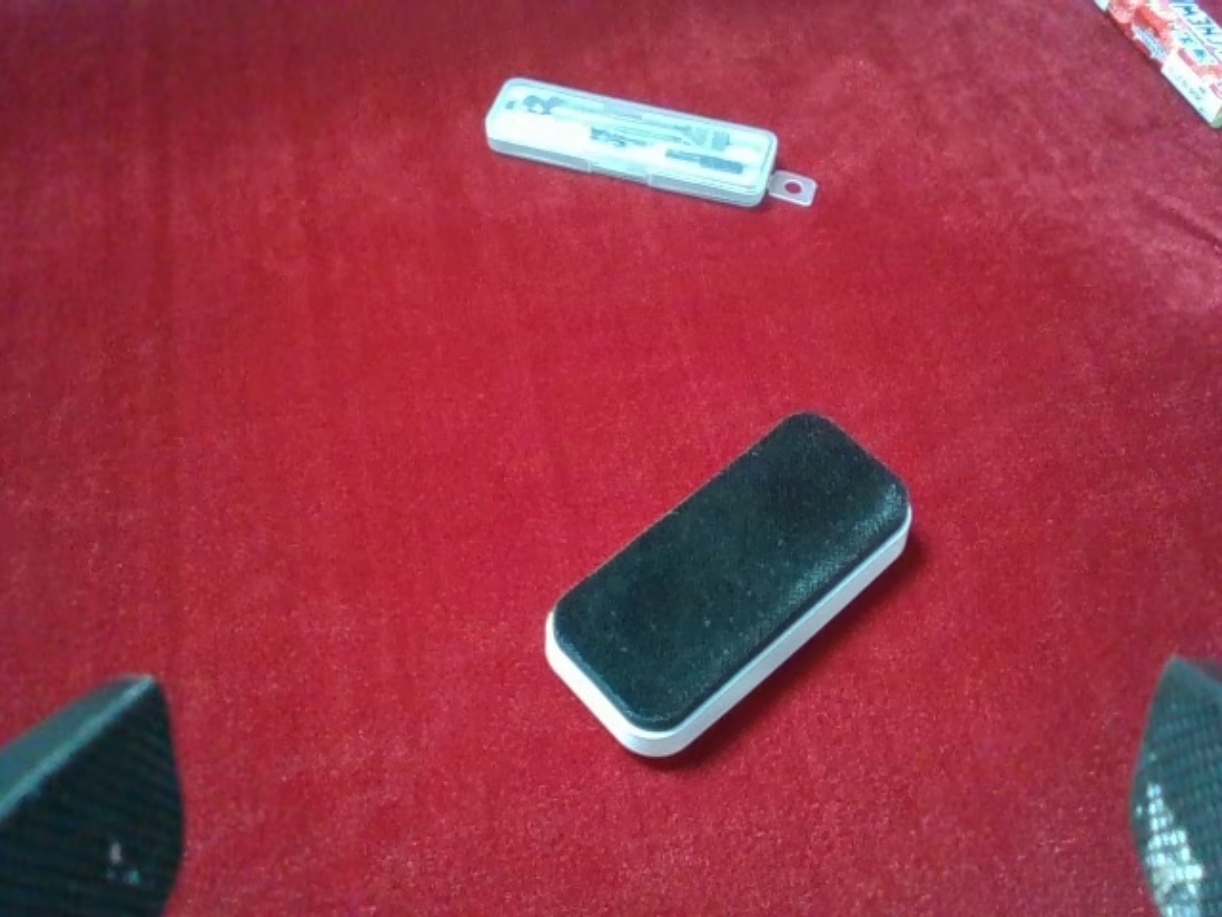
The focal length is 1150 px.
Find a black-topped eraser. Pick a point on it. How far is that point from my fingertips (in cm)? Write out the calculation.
Where the fingertips would meet: at (652, 747), depth ≈ 12.4 cm
Black-topped eraser: at (736, 577), depth ≈ 36.7 cm
Ahead = object depth - fingertip depth = 36.7 - 12.4 = 24.3 cm
Right of the fingertips ≈ 3.3 cm
Down from the fingertips ≈ 0.6 cm
Distance = √(ahead² + right² + down²) = √(24.3² + 3.3² + 0.6²) = 24.5 cm
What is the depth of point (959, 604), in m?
0.40
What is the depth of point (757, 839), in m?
0.36
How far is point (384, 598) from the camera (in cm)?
39.7
